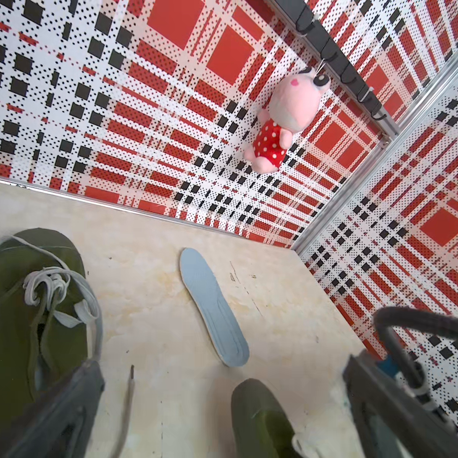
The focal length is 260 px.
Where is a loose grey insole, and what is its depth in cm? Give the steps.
Pixel: (213, 305)
Endpoints: (184, 248), (240, 366)
Span in the image = sqrt((240 - 184)**2 + (366 - 248)**2) = 131 px
Physical span ~ 23.1 cm
Distance from the camera = focal length * physical span / span in the image = 260 * 23.1 / 131 = 45.8 cm
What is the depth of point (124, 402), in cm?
28.5
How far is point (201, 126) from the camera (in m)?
0.543
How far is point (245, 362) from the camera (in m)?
0.409
